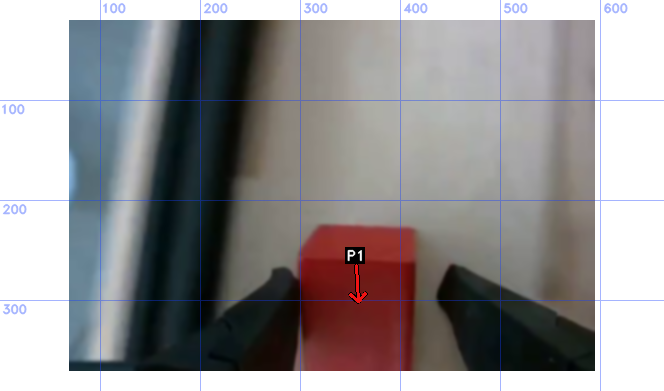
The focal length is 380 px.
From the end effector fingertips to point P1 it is 2.0cm.
